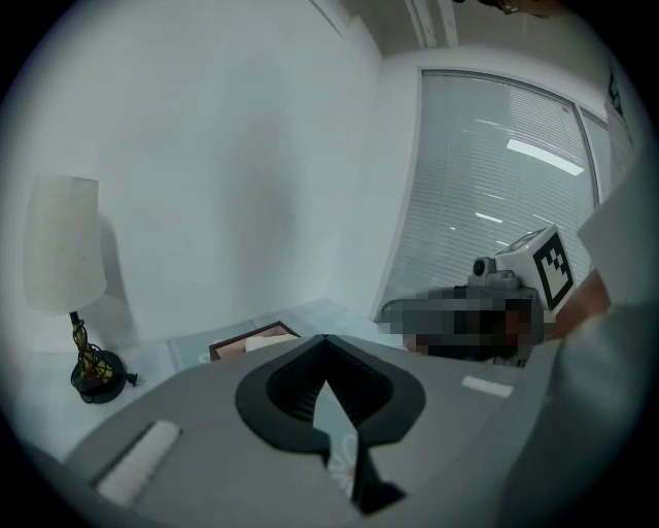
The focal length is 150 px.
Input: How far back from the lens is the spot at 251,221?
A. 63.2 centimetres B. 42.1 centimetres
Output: B. 42.1 centimetres
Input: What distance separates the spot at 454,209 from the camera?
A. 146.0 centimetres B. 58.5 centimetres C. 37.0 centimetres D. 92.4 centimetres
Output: B. 58.5 centimetres
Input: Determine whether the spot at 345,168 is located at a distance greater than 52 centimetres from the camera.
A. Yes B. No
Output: A. Yes
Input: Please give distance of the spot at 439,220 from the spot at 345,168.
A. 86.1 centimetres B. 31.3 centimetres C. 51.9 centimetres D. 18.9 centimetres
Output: C. 51.9 centimetres
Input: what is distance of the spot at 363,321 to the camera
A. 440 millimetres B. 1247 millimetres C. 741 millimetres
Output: C. 741 millimetres
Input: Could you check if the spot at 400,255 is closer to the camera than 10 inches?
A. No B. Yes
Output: A. No
